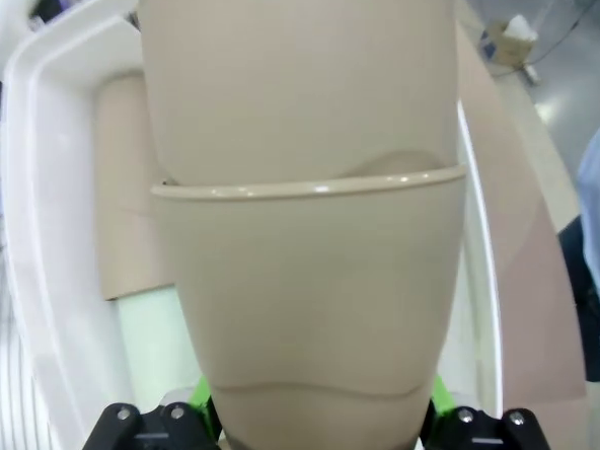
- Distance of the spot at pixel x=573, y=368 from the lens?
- Estimated at 34.7cm.
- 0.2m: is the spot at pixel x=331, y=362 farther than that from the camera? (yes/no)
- No.
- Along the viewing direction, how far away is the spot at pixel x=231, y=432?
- 8.9cm or so.
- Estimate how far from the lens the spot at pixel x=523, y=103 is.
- 167.1cm, roughly.
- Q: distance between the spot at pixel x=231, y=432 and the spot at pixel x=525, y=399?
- About 40.5cm, straight-line.
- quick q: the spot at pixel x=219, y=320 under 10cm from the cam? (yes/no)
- Yes.
